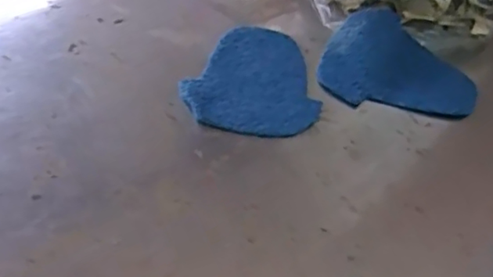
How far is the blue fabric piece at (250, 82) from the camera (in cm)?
54.8
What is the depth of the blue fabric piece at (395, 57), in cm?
56.4
